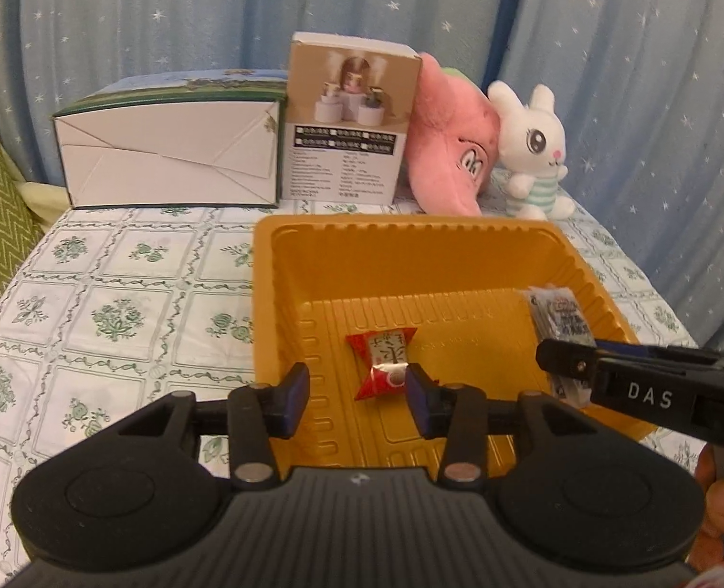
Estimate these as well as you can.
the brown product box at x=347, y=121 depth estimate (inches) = 13.5
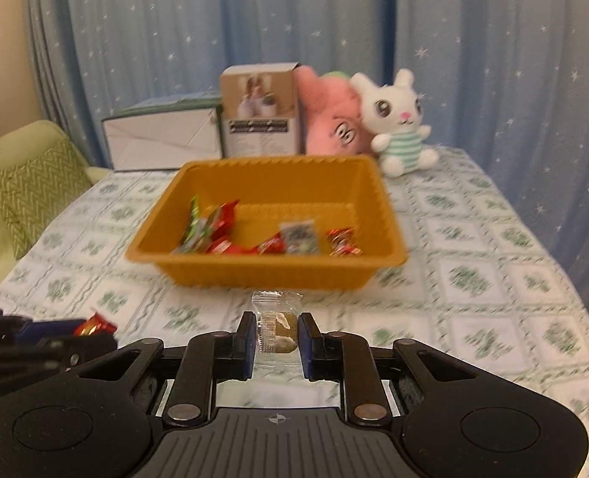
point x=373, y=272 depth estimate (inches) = 11.8
